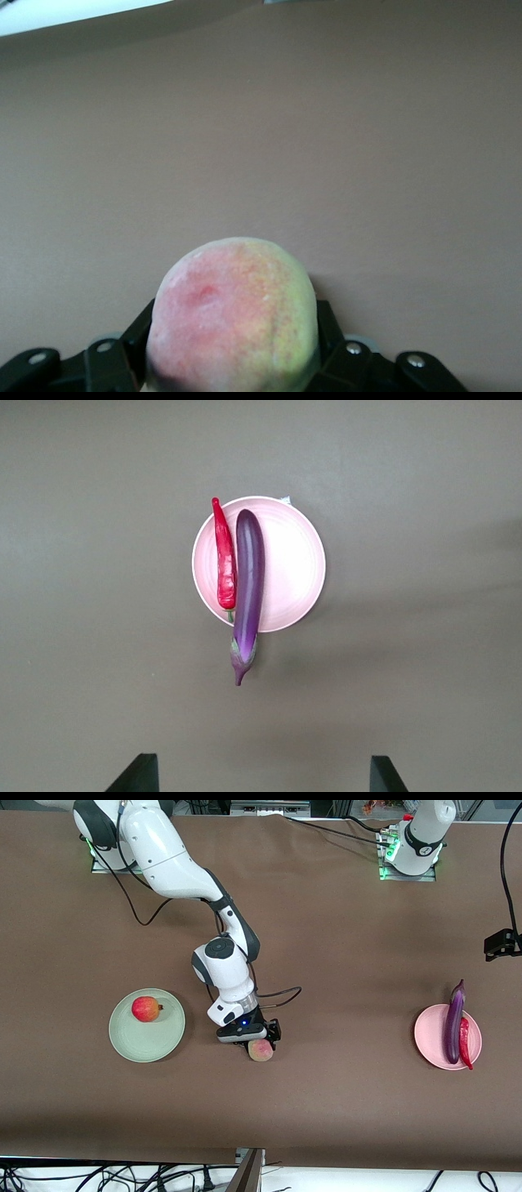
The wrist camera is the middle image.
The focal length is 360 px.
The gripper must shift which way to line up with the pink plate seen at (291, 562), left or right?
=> Right!
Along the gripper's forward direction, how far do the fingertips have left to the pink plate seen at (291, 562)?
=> Close to 385 mm.
